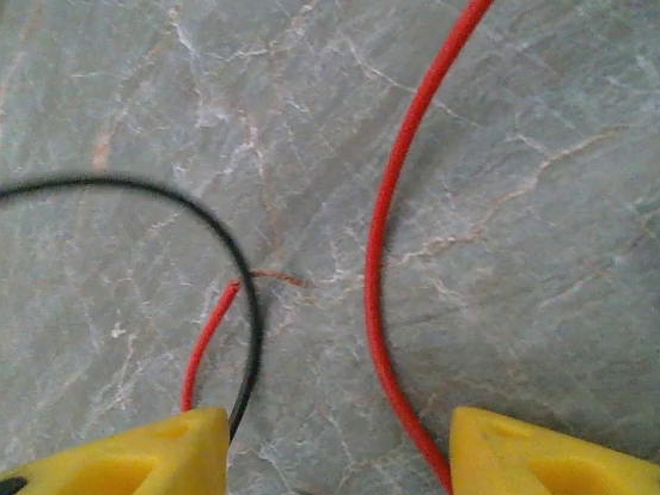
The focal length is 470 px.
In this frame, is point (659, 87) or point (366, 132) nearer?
point (659, 87)

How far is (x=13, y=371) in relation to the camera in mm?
229

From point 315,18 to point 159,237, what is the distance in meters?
0.085

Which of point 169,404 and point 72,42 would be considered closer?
point 169,404

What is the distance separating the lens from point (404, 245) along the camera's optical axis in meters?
0.102

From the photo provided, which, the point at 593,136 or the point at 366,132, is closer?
the point at 593,136

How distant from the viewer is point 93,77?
0.187 meters

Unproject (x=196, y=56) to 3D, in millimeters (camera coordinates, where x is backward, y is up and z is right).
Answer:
(-148, 60, -42)

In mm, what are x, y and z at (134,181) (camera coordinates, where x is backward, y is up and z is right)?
(-167, 23, -69)

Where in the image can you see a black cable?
[251, 318]

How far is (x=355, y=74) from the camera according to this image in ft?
0.365

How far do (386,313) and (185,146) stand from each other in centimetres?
8.8

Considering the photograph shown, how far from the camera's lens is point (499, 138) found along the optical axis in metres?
0.090

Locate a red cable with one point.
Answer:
(371, 269)

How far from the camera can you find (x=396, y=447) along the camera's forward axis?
102mm

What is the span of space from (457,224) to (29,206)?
0.211 meters

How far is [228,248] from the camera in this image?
5.17 inches

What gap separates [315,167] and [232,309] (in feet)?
0.157

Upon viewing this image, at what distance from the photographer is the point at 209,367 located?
0.140m
